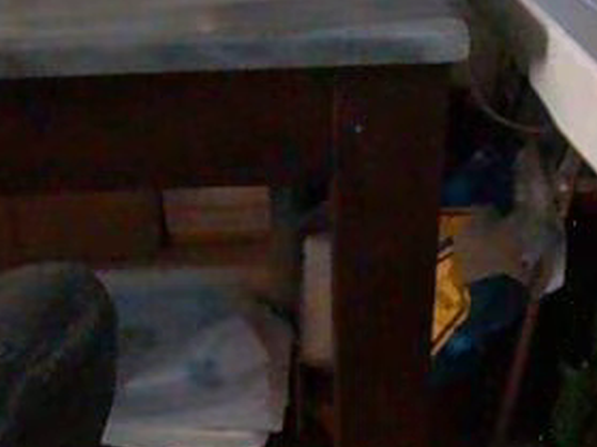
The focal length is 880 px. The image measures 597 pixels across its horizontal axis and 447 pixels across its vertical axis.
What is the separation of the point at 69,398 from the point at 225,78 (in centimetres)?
34.9

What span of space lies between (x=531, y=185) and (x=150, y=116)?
0.50 m

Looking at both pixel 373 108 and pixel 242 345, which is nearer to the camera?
pixel 373 108

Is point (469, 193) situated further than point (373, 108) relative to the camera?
Yes

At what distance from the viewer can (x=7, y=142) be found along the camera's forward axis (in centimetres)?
43.8

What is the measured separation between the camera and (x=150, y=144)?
1.449 feet

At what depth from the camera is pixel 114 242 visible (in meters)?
1.00

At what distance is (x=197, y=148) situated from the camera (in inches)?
17.52

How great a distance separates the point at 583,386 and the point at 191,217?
48.4 cm

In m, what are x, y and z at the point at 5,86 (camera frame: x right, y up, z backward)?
(-0.138, 0.064, -0.417)

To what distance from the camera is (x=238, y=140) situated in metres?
0.44

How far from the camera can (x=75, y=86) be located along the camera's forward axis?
1.378ft

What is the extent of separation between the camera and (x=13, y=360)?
76mm

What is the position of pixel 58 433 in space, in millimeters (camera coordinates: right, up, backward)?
(-22, -19, -80)

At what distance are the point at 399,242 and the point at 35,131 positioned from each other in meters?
0.20

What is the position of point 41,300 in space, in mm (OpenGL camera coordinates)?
(-26, -8, -87)

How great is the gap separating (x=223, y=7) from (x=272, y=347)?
1.681 feet

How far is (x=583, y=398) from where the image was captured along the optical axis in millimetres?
944

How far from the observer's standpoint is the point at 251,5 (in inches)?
17.72

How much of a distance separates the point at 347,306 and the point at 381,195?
0.08m
